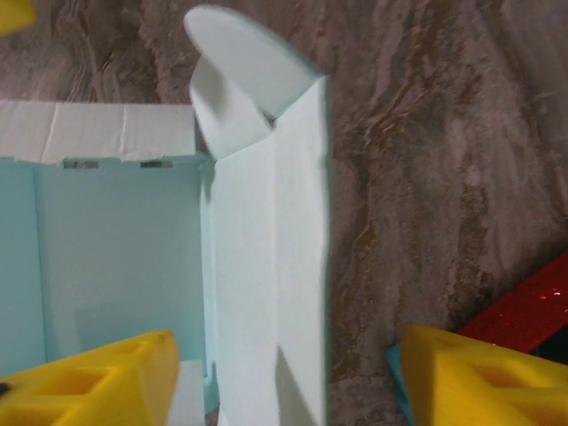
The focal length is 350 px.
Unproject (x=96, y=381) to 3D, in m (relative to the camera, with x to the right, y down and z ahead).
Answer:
(-0.039, 0.035, 0.071)

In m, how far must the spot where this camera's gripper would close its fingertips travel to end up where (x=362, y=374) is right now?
0.203

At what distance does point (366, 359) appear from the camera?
26.6 centimetres

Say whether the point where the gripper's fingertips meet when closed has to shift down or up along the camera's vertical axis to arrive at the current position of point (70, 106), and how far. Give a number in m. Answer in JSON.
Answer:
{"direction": "up", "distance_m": 0.091}

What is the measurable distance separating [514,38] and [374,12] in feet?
0.406

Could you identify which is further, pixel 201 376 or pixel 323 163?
pixel 201 376

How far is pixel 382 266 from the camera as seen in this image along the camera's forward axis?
0.265m

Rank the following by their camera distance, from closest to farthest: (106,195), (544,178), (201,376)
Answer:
(201,376)
(106,195)
(544,178)

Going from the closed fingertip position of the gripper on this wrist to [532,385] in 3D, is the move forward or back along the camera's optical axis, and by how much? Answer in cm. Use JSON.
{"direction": "back", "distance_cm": 2.9}

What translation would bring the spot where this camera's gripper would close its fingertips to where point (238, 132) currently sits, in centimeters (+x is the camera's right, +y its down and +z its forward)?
(-1.9, -6.6, 3.6)

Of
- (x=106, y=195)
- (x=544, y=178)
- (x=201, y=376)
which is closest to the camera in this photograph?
(x=201, y=376)

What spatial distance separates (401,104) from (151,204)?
0.195 m

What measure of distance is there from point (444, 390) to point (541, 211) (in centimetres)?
29.4

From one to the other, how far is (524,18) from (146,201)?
328 millimetres

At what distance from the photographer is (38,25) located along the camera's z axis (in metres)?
0.208

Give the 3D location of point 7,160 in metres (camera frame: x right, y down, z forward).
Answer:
(-0.128, -0.025, 0.159)

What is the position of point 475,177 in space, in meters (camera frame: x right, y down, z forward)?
(0.154, -0.029, 0.278)

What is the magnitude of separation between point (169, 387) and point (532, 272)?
12.55 inches

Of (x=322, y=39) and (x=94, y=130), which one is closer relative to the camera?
(x=94, y=130)

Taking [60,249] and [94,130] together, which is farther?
[60,249]

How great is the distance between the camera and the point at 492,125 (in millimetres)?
279

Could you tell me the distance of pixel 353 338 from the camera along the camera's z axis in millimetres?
263

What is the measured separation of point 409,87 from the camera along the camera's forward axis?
0.262 meters

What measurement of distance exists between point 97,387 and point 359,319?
225 millimetres

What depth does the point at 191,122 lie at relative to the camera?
187 millimetres

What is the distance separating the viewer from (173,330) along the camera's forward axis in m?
0.233

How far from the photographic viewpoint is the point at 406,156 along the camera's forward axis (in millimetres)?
264
